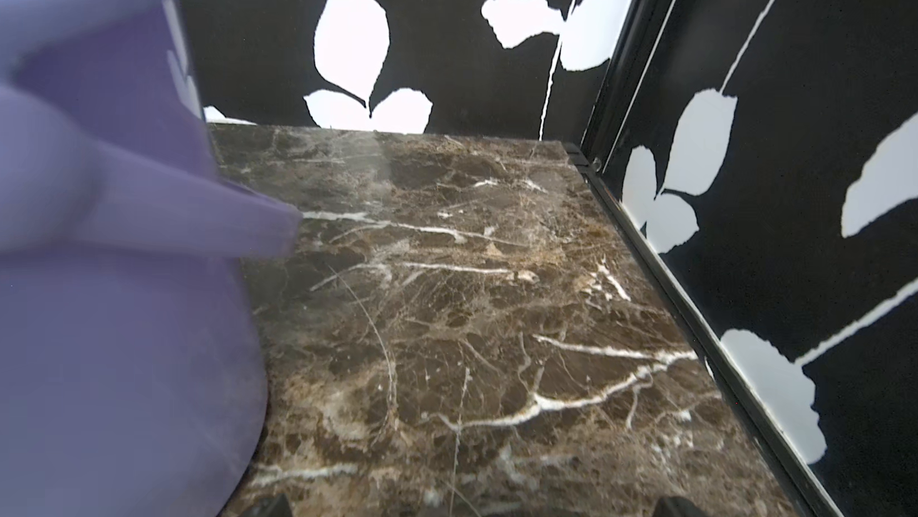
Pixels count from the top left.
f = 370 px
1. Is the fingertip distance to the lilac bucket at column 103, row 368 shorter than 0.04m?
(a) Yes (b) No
(b) No
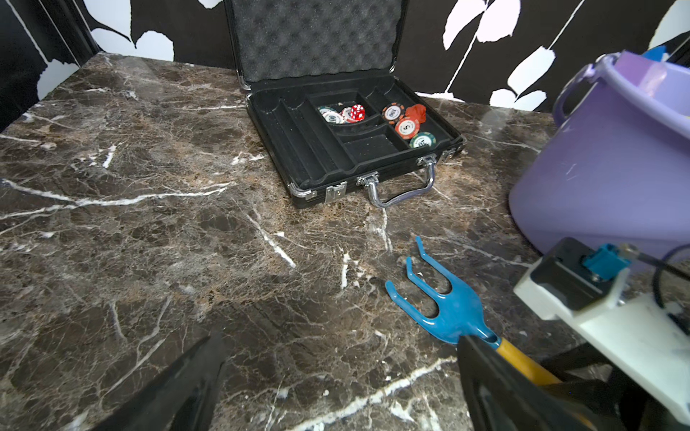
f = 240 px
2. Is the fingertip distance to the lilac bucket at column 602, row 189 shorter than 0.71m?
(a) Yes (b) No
(a) Yes
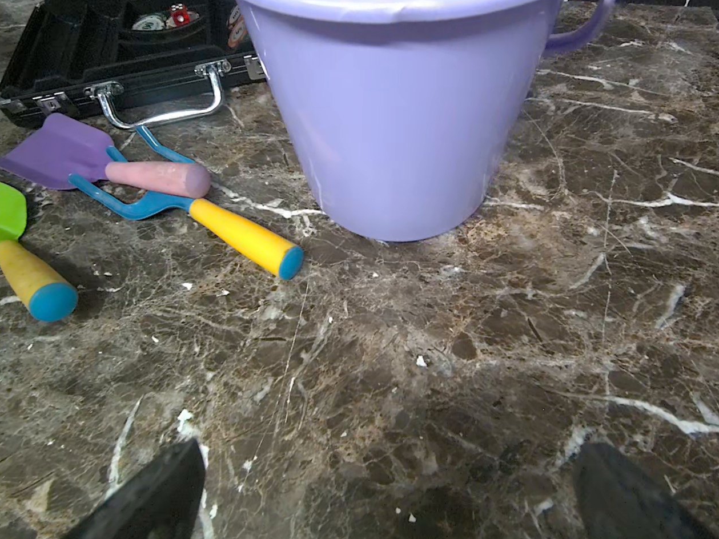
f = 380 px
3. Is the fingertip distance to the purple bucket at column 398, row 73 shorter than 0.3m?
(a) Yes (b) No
(a) Yes
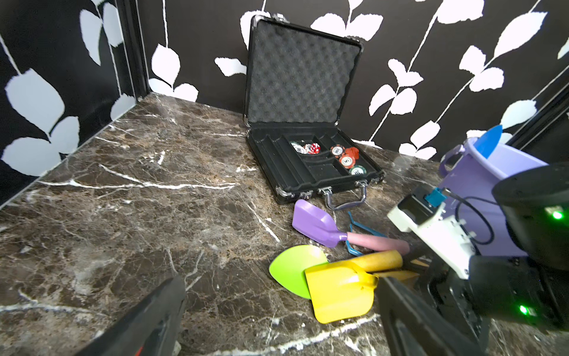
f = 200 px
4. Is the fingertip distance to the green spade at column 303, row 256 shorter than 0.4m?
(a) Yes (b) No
(a) Yes
